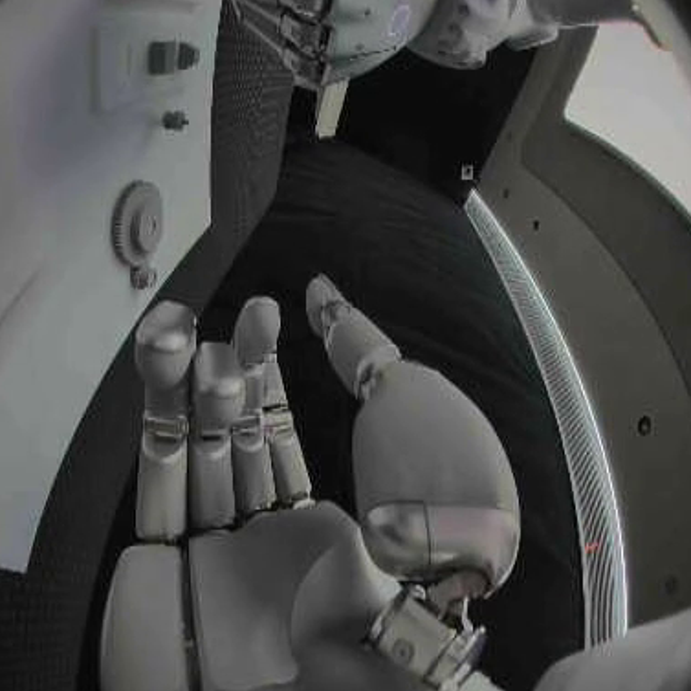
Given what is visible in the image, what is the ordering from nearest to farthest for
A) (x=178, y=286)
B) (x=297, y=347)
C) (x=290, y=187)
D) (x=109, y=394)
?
1. (x=109, y=394)
2. (x=178, y=286)
3. (x=297, y=347)
4. (x=290, y=187)

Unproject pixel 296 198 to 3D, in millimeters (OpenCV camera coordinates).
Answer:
(-284, -716, 1368)

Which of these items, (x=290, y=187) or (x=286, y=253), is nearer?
(x=286, y=253)

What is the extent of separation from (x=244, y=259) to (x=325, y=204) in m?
0.70

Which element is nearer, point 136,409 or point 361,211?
point 136,409

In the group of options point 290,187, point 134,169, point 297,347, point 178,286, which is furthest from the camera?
point 290,187

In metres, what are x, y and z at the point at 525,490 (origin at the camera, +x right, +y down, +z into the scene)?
(0.790, 0.479, 0.836)

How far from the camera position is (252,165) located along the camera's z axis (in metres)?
0.42

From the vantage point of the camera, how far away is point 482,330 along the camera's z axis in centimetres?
132.9

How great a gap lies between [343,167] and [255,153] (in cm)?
175.0

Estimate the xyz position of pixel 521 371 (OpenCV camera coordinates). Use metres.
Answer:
(1.066, 0.109, 1.280)

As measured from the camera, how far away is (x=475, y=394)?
1024mm

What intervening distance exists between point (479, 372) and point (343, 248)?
84.4cm

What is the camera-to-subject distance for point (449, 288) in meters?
1.43

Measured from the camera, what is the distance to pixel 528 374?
1.30m

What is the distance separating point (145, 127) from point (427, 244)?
175.1 cm

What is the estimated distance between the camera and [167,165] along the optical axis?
0.573ft

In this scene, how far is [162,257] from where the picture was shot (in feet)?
0.70

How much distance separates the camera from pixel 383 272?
49.32 inches

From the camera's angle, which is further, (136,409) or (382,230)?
(382,230)

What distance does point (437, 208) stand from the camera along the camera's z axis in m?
2.22

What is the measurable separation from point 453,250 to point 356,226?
86.3 centimetres

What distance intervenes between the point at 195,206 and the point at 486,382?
4.110 ft
